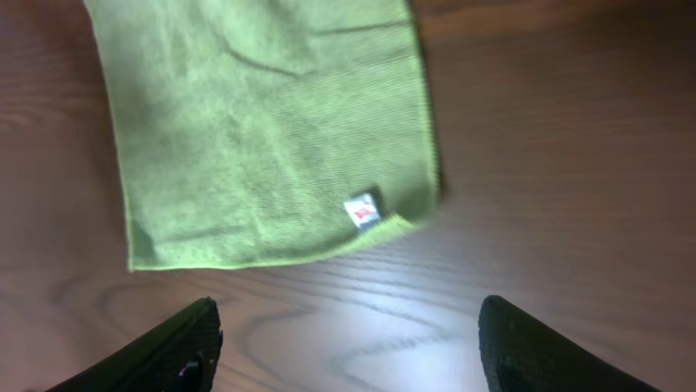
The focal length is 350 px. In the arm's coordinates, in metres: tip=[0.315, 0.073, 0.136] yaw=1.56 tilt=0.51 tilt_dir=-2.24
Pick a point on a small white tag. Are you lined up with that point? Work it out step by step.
Small white tag: pixel (361, 206)
Going straight down, the gripper lands at: (438, 224)
Gap right in the image ≈ -0.049 m
Gap up in the image ≈ 0.009 m
Image right, in the arm's axes = (cos(yaw), sin(yaw)) = (cos(1.56), sin(1.56)) = (0.011, 1.000)
Image up, in the arm's axes = (-sin(yaw), cos(yaw)) = (-1.000, 0.011)
Move = gap right × image right + gap up × image up = -0.049 × (0.011, 1.000) + 0.009 × (-1.000, 0.011) = (-0.010, -0.049) m
New position = tip + move = (0.315, 0.073) + (-0.010, -0.049) = (0.305, 0.024) m
Distance to move = √((-0.010)² + (-0.049)²) = 0.050 m
Lined up (within 0.02 m)? 0.050 ≥ 0.02, so no
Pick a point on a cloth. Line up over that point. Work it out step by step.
Cloth: pixel (266, 88)
Going straight down, the gripper lands at: (438, 224)
Gap right in the image ≈ -0.129 m
Gap up in the image ≈ 0.093 m
Image right, in the arm's axes = (cos(yaw), sin(yaw)) = (cos(1.56), sin(1.56)) = (0.011, 1.000)
Image up, in the arm's axes = (-sin(yaw), cos(yaw)) = (-1.000, 0.011)
Move = gap right × image right + gap up × image up = -0.129 × (0.011, 1.000) + 0.093 × (-1.000, 0.011) = (-0.094, -0.128) m
New position = tip + move = (0.315, 0.073) + (-0.094, -0.128) = (0.221, -0.055) m
Distance to move = √((-0.094)² + (-0.128)²) = 0.159 m
Lined up to begin with (within 0.02 m)? 0.159 ≥ 0.02, so no
